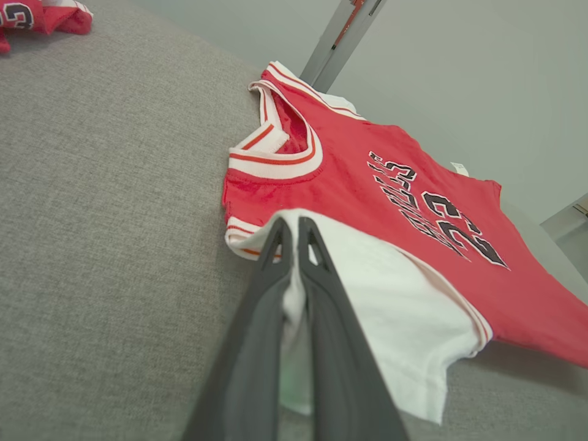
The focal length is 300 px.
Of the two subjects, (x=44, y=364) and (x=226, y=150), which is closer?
(x=44, y=364)

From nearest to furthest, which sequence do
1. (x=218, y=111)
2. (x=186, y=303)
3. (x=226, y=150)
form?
(x=186, y=303) → (x=226, y=150) → (x=218, y=111)

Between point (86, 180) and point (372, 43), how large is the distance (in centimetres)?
66.9

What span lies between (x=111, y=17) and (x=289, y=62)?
0.453 m

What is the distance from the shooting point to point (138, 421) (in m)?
0.115

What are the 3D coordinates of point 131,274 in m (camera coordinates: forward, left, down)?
(0.141, 0.078, 0.026)

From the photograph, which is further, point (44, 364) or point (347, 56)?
point (347, 56)

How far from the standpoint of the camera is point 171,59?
0.269 m

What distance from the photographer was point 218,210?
186 millimetres

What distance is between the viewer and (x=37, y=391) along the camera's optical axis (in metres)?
0.104

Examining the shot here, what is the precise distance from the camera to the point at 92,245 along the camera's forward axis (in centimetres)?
13.8

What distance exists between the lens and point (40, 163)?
5.76 inches

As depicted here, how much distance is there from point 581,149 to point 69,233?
120.4cm

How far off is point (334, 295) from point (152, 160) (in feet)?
0.513

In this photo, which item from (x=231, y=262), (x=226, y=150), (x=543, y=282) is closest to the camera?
(x=231, y=262)

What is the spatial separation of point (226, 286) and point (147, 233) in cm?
5.1

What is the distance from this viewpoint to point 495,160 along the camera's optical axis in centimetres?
87.8

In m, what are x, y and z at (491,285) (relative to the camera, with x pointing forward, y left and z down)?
(0.270, -0.176, 0.058)

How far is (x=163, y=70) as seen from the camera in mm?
249

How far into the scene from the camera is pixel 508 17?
1.994 feet

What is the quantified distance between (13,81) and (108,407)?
0.195 metres

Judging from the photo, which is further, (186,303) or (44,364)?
(186,303)

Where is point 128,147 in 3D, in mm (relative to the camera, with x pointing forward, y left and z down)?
(180, 103, -46)
